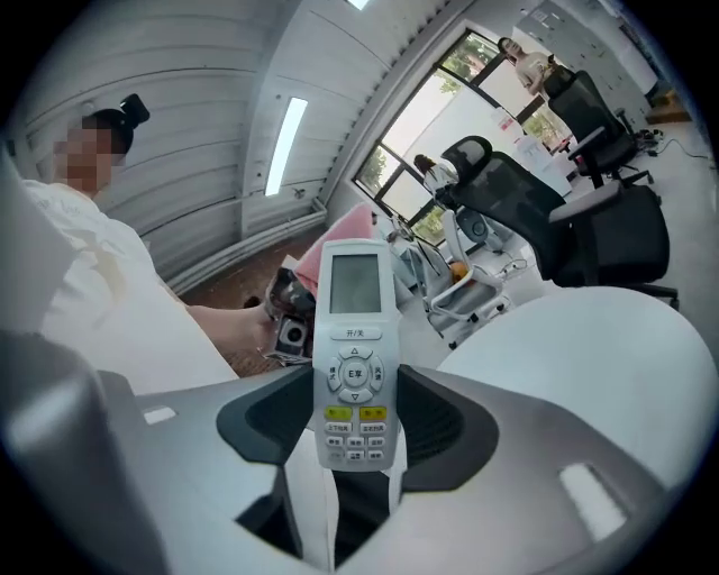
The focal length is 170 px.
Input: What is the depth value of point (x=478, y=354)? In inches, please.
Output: 11.9
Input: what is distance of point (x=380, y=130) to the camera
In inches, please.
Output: 88.8
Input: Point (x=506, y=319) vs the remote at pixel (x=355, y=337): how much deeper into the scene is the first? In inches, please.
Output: 8.1
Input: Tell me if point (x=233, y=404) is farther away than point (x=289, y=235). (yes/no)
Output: no
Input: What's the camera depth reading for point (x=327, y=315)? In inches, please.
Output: 3.9
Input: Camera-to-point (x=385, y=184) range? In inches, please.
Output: 113.4
